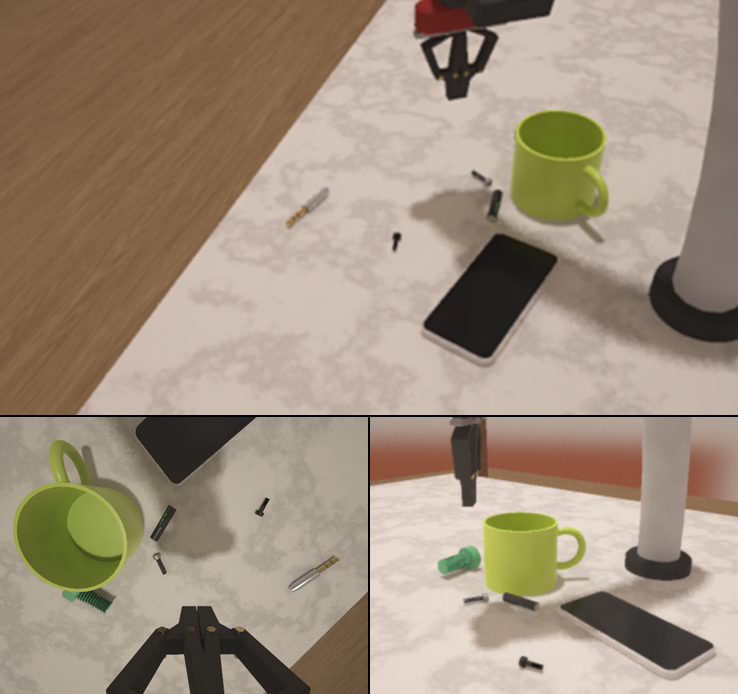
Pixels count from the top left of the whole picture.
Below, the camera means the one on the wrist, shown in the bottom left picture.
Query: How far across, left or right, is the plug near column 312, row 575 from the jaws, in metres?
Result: right 0.156 m
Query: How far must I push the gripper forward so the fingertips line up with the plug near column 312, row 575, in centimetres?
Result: 11.4 cm
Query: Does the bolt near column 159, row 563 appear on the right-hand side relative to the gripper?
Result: no
